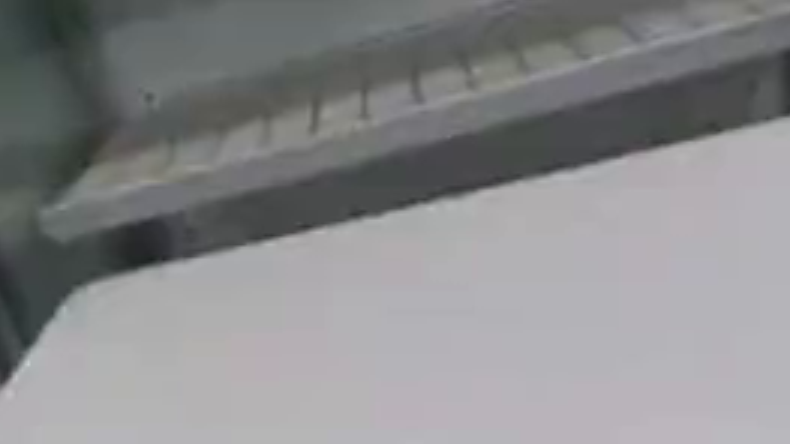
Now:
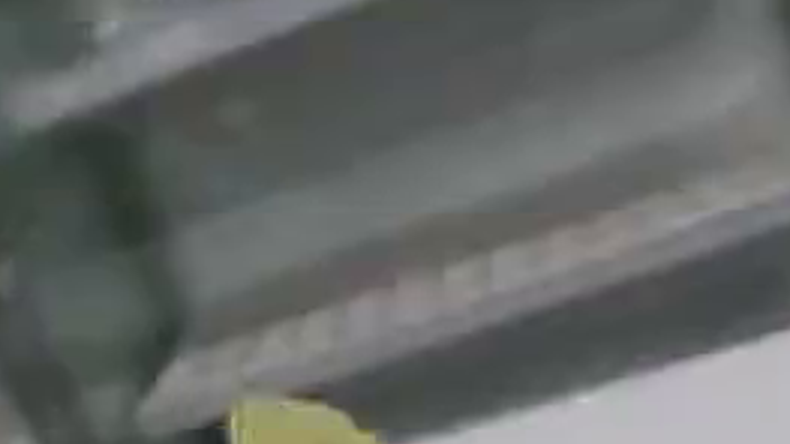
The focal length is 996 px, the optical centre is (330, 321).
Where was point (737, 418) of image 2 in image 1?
[642, 215]
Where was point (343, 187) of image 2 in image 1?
out of view
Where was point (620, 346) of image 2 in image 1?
hidden
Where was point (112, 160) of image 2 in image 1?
out of view
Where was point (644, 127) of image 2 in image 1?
out of view
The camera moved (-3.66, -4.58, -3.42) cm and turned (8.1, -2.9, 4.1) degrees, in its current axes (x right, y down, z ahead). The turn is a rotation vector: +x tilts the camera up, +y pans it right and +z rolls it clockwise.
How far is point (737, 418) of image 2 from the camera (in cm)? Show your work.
In image 1: (642, 215)
Lens distortion: small
Without the rotation = (642, 215) rotated by (-8.1, 2.9, -4.1) degrees = (693, 331)
Shift in y = 331 − 418 = -87 px
Pixels from centre = 331 − 321 = 10 px
Depth = (focal length × move down − pixels from centre × move ahead) / shift = (996 × (-4.58) − 10 × (-3.42)) / (-87) = (-4561.68 − (-34.2)) / (-87) = -4527.48 / (-87) = 52.0 cm
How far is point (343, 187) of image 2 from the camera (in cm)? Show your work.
In image 1: out of view, so can't triangulate
Depth by eye ≈ 140.7 cm
